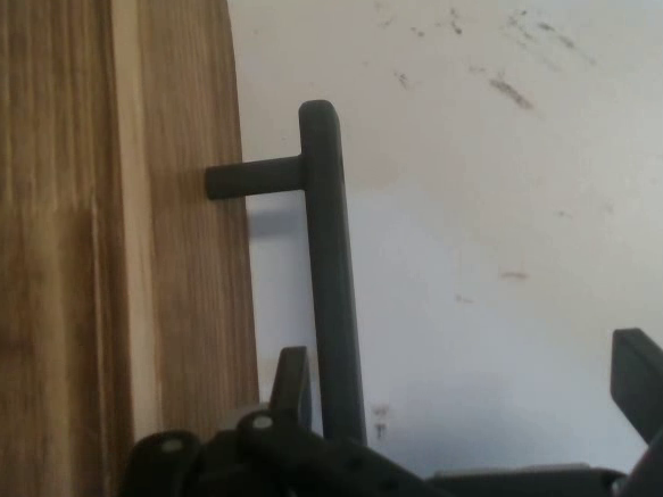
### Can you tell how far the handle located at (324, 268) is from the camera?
10.4 inches

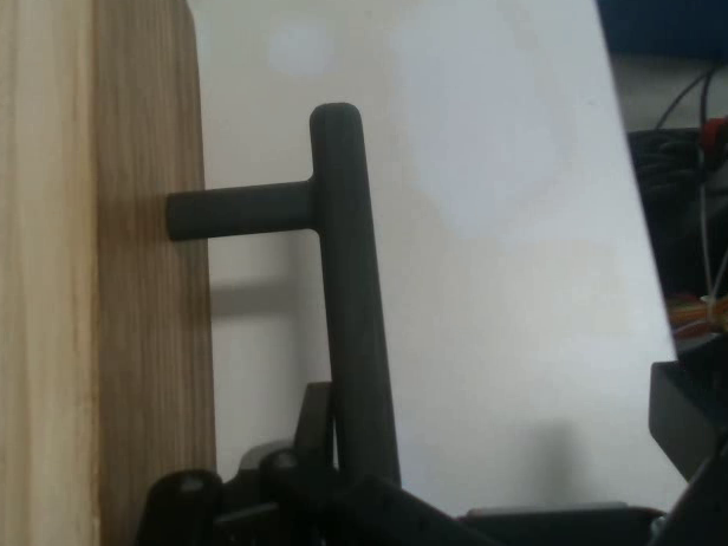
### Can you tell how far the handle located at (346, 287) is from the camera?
6.6 inches

